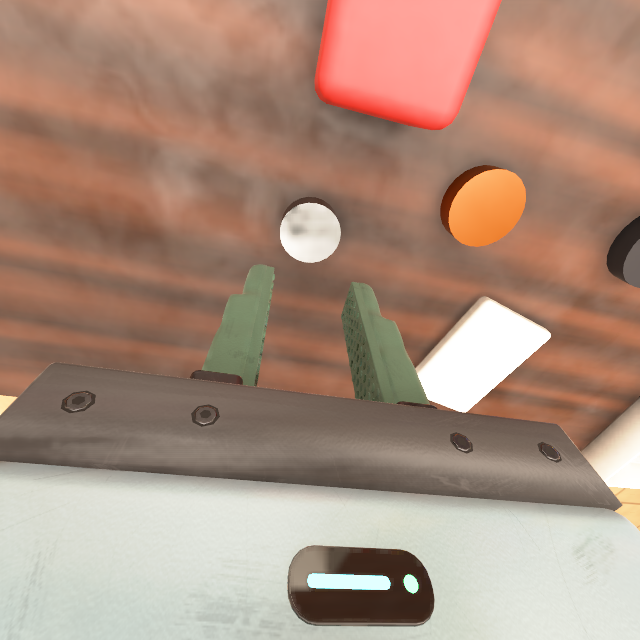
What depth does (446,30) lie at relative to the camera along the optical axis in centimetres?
11.4

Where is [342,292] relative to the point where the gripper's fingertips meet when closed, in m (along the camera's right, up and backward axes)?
(0.021, 0.007, -0.076)

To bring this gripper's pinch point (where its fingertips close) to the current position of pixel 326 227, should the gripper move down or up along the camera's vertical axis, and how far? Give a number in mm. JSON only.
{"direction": "up", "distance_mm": 41}

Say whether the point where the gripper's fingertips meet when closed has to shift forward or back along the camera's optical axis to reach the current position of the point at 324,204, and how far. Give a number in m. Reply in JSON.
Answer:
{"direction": "forward", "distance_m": 0.032}

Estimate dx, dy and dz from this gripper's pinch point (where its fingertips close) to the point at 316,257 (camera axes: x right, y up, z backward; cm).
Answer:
(0.3, 2.5, -4.6)

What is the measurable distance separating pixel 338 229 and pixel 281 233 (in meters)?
0.034

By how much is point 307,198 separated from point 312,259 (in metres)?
0.035

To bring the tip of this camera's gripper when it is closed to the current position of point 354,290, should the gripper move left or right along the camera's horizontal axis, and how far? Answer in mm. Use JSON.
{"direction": "right", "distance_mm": 20}

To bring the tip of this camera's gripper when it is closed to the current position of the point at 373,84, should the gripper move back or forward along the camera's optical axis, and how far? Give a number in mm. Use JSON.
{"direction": "back", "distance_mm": 30}

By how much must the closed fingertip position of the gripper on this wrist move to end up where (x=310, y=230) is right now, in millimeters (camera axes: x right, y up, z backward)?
(-1, 39, -36)

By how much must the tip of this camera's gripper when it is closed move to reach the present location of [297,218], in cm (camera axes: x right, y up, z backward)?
(-0.8, 4.5, -3.2)

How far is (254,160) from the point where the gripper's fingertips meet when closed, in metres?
0.086

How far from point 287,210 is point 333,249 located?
0.035 metres

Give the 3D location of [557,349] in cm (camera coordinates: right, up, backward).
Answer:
(19.8, -2.5, -26.8)

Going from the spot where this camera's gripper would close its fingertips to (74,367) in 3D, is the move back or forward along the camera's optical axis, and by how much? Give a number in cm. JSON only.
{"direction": "back", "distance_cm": 9.2}

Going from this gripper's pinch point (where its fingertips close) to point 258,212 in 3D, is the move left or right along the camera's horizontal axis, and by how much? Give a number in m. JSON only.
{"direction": "left", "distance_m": 0.032}

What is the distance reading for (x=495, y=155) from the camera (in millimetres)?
183

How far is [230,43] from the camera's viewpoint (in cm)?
15.1

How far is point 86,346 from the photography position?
24.4 cm

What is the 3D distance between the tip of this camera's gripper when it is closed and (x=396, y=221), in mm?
88
